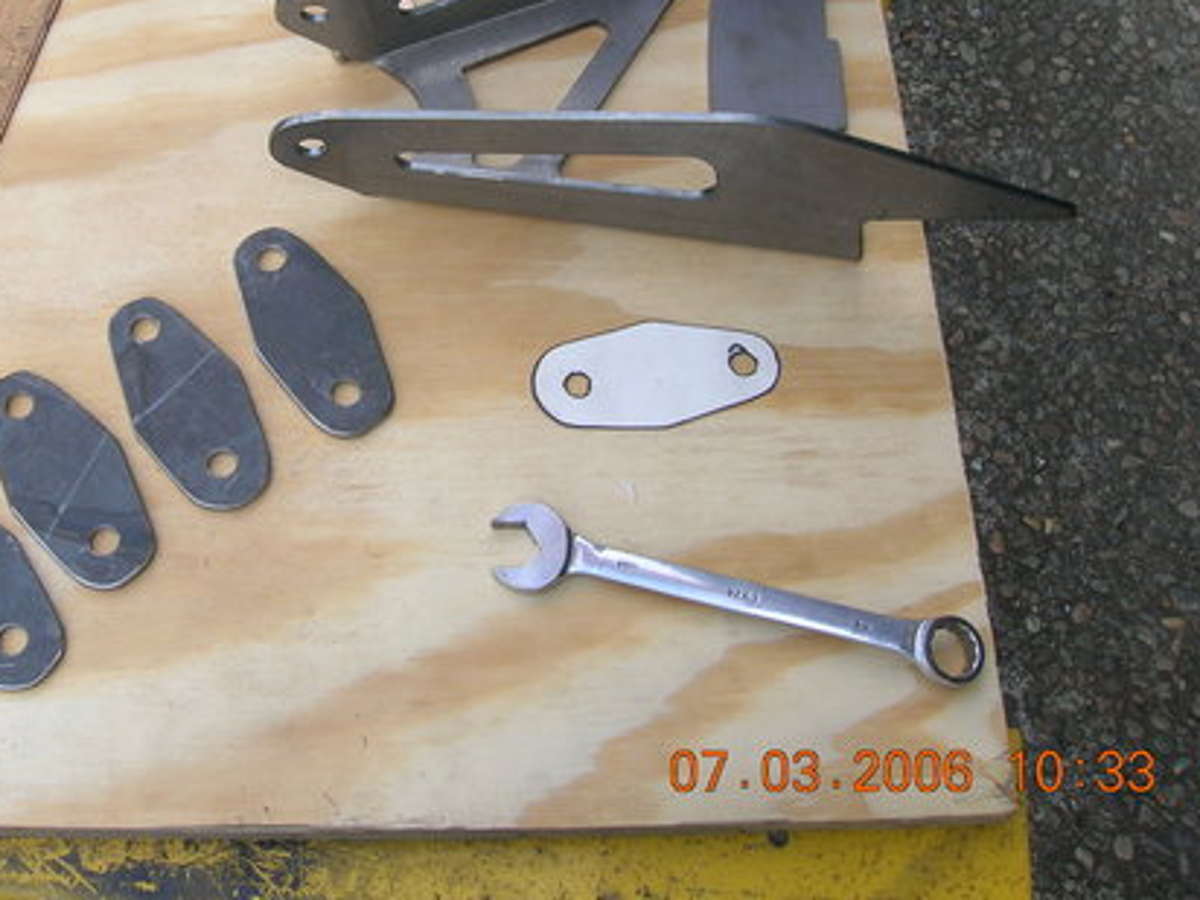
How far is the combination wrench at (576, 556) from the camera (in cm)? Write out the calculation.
Edges: (497, 528), (983, 637)
True size parallel to the image plane ~ 20.4 cm
Size in pixels = sqrt((983 - 497)**2 + (637 - 528)**2) = 498 px
Focal length ~ 1620 px
Distance from the camera = focal length * true size / size in pixels = 1620 * 20.4 / 498 = 66.4 cm
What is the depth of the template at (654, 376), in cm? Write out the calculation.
Edges: (530, 376), (780, 376)
True size parallel to the image plane ~ 11.1 cm
Size in pixels = 780 - 530 = 250 px
Distance from the camera = focal length * true size / size in pixels = 1620 * 11.1 / 250 = 71.9 cm
